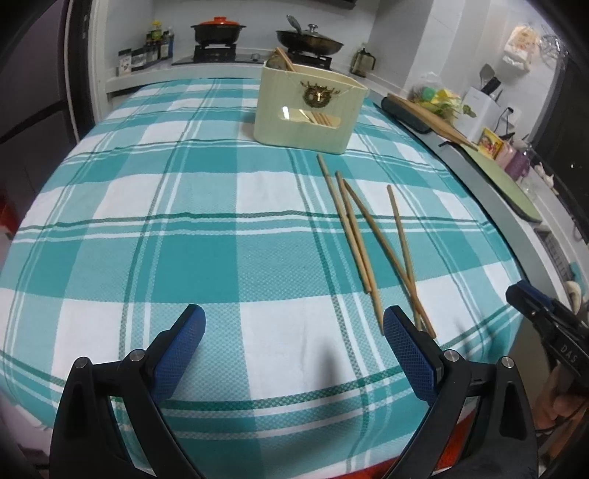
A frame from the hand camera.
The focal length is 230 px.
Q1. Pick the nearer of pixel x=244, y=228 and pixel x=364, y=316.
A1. pixel x=364, y=316

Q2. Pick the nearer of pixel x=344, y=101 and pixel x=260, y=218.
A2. pixel x=260, y=218

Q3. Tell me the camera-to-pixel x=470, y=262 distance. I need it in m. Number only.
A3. 0.256

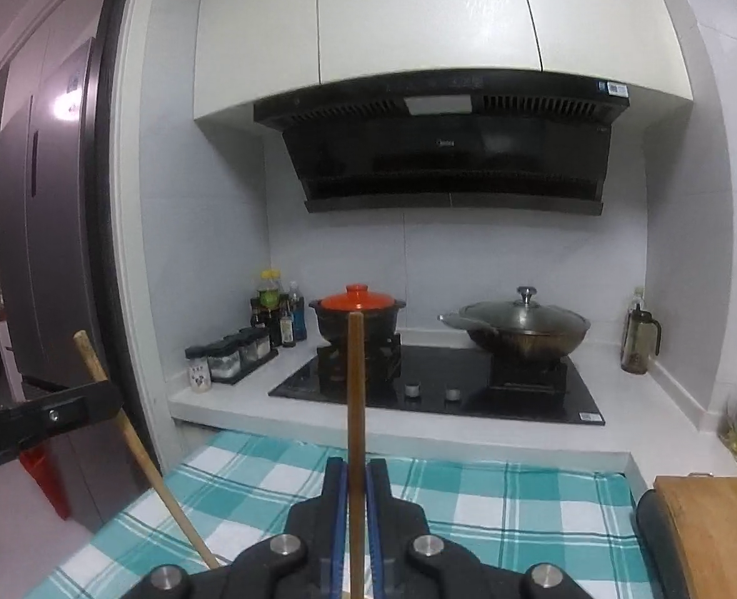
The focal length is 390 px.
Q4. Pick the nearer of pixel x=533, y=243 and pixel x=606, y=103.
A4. pixel x=606, y=103

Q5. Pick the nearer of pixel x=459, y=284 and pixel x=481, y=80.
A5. pixel x=481, y=80

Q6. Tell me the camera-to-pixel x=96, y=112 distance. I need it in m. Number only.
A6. 0.649

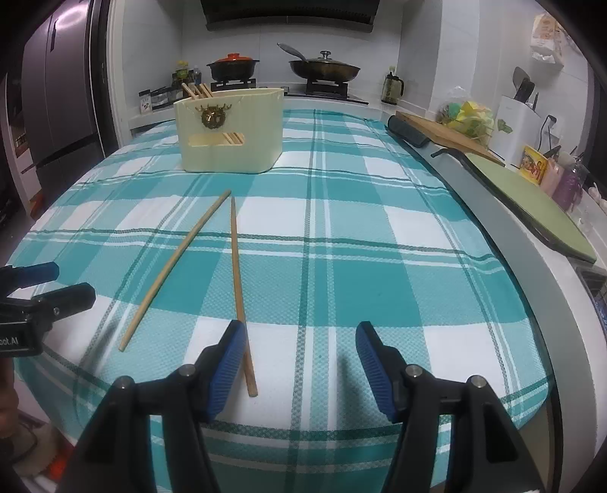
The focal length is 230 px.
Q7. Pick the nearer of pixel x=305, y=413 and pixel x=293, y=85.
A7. pixel x=305, y=413

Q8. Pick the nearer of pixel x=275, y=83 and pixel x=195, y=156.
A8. pixel x=195, y=156

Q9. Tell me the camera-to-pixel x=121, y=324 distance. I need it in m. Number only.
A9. 0.146

